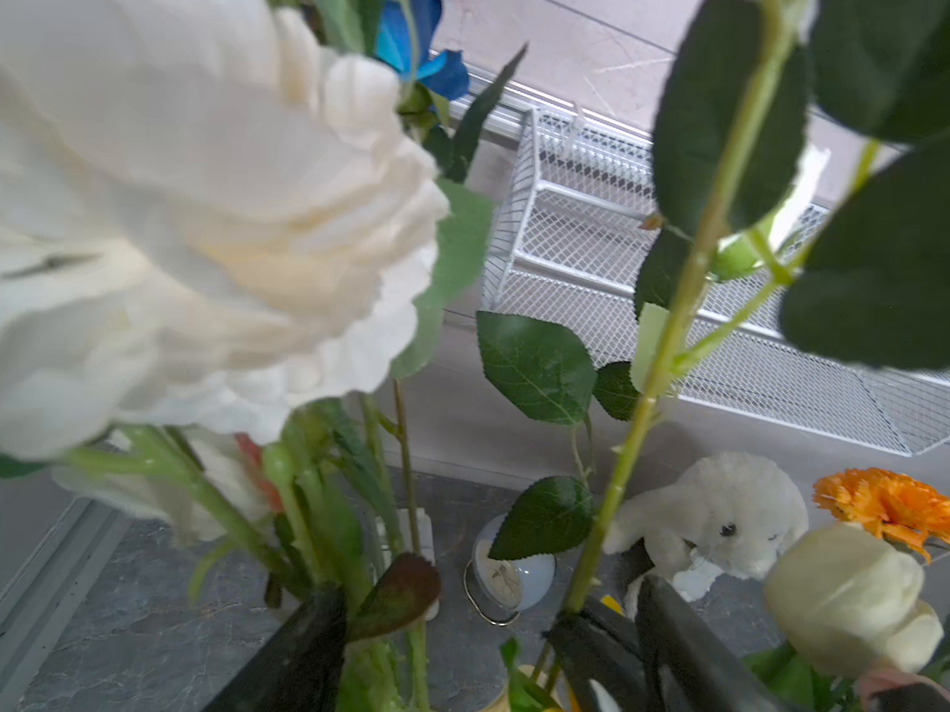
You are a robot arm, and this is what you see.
Looking at this photo, what's the depth of the white plush toy?
1. 80.3 inches
2. 16.4 inches
3. 47.3 inches
4. 27.8 inches
2. 16.4 inches
I need the approach-axis distance from the fingertips to the cream bloom near (843,585).
1. 1.1 inches
2. 0.5 inches
3. 2.5 inches
1. 1.1 inches
sideways move needed to align with the white plush toy?
1. left 8.7 inches
2. right 8.7 inches
2. right 8.7 inches
Should the jaws be shifted right to match up with the cream bloom near (843,585)?
1. No
2. Yes
2. Yes
